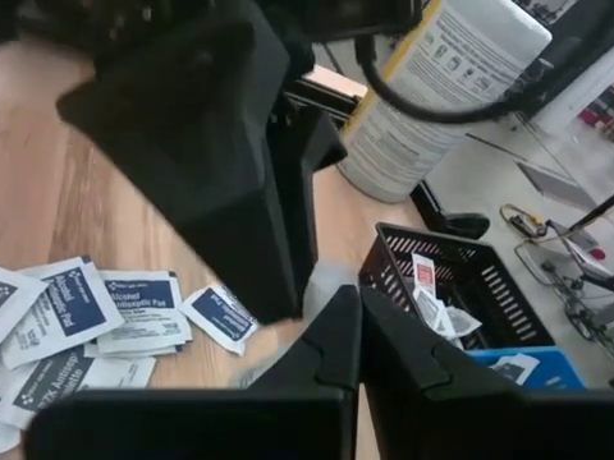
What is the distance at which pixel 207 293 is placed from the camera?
264mm

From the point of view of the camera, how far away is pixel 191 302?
0.252 meters

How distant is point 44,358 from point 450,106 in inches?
13.92

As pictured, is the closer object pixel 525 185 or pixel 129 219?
pixel 129 219

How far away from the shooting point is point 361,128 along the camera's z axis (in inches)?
16.77

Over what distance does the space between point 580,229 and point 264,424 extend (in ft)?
12.424

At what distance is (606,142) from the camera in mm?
4522

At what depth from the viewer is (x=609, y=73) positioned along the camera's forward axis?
4.503 meters

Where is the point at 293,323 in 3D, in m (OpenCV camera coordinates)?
(-0.009, 0.064, 0.284)

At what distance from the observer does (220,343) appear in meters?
0.245

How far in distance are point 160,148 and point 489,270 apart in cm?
36.0

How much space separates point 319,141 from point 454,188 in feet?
9.698

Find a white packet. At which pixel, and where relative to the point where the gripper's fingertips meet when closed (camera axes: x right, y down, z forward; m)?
[78,297], offset (-0.132, 0.016, 0.109)

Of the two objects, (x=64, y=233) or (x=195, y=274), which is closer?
(x=64, y=233)

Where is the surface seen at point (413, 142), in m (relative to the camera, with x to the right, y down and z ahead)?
(0.104, -0.085, 0.402)

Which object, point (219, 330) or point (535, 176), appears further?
point (535, 176)

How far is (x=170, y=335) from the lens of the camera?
0.231 metres

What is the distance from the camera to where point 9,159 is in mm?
256
